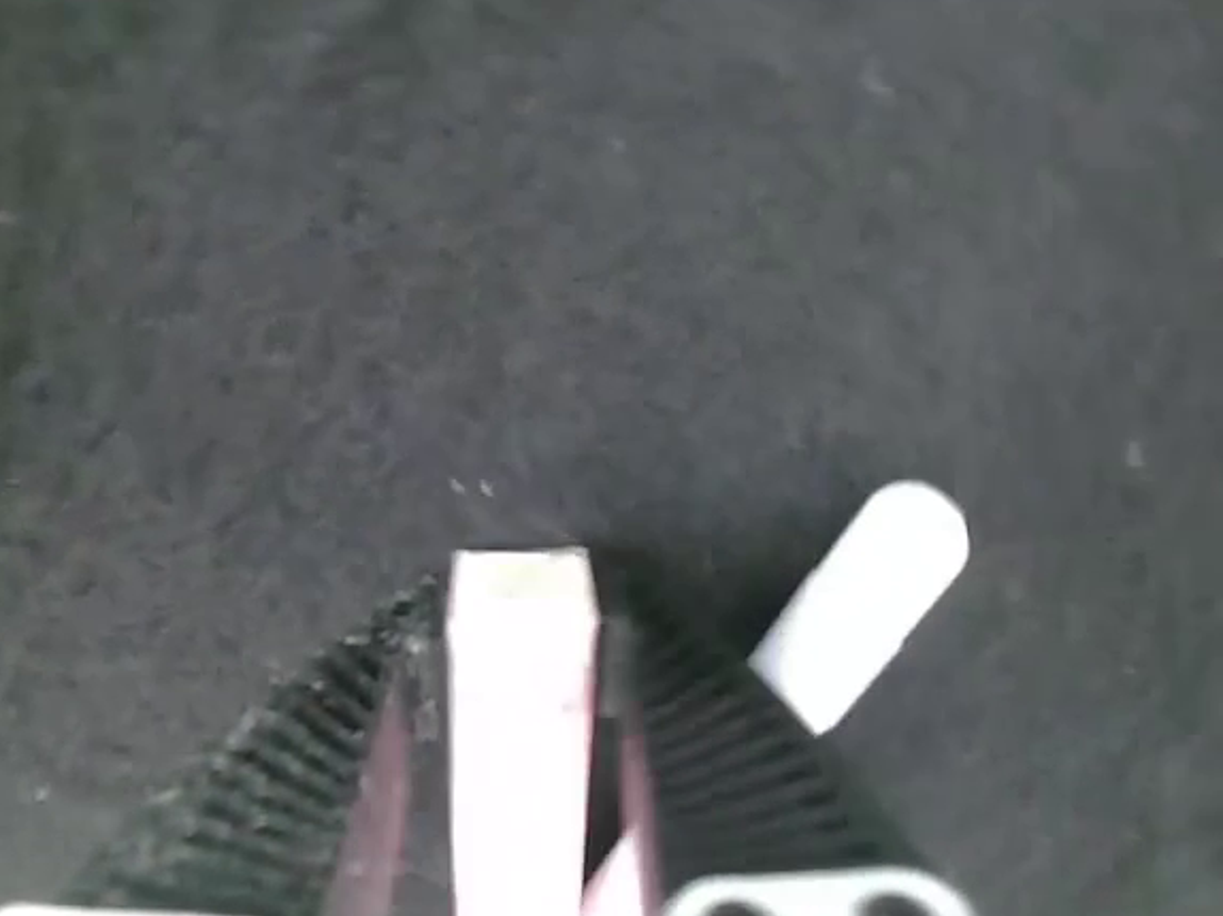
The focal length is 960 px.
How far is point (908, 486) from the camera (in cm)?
11.5
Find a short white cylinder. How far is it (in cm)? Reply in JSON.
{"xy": [863, 599], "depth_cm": 11.6}
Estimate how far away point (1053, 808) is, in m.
0.136
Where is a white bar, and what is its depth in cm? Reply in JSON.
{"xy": [520, 772], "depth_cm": 12.3}
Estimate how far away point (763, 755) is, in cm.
9.7
